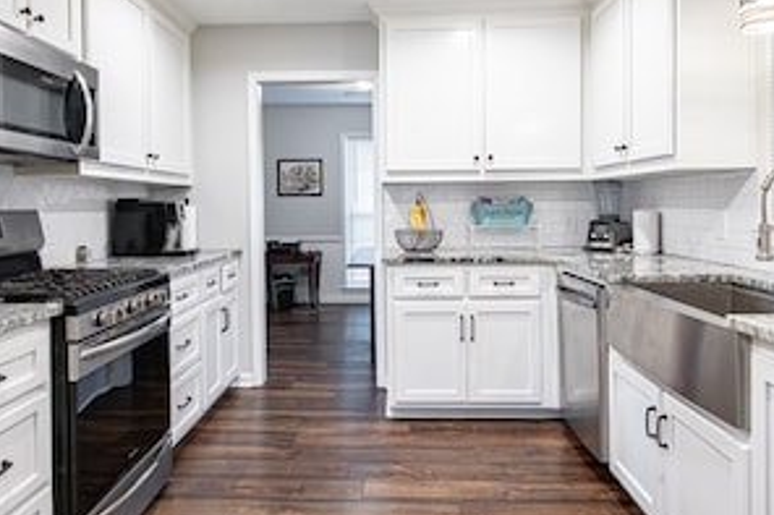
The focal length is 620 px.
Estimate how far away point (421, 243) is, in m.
3.93
